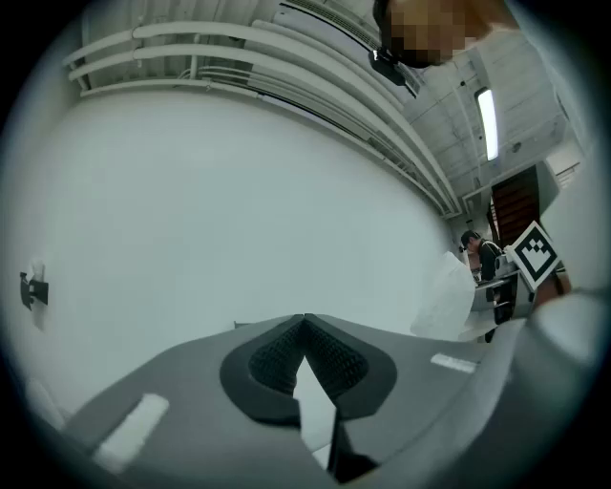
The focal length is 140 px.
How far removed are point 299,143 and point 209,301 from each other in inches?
42.12

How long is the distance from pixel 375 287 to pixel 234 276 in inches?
30.92

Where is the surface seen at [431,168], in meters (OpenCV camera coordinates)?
(1.765, -1.046, 1.518)

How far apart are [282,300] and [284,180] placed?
594mm

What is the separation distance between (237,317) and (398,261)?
116.8 centimetres

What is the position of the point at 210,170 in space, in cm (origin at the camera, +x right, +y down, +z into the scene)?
(-44.3, -33.2, 55.0)

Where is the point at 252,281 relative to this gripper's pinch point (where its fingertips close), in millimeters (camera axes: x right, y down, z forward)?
(-212, 92, 401)

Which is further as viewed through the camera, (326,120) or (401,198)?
(401,198)

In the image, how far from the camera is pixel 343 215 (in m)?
0.873

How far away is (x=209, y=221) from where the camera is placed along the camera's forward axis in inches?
19.52

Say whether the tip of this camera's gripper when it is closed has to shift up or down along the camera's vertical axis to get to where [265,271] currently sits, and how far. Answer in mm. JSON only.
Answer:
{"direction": "down", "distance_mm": 61}

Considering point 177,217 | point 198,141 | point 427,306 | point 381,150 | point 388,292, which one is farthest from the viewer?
point 381,150

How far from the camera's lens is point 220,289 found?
0.447 metres

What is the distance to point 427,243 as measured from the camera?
1568 mm

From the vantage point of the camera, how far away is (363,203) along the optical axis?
103.4cm

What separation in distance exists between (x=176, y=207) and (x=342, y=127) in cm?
146.0

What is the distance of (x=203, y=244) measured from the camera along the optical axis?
46.4cm

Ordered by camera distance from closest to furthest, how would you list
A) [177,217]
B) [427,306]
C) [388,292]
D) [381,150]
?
[177,217] < [388,292] < [427,306] < [381,150]

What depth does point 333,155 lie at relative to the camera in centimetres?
107.2

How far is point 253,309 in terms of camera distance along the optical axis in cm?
47.8

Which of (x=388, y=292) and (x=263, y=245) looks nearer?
(x=263, y=245)

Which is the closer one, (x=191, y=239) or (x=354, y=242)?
(x=191, y=239)

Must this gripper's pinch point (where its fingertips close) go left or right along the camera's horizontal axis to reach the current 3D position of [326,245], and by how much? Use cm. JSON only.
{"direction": "right", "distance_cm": 9.0}

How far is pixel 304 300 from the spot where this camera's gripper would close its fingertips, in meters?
0.510

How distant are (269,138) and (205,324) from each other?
103.0 cm

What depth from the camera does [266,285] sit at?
0.531 metres

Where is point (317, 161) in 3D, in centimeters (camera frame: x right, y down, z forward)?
(7.4, -56.7, 93.2)
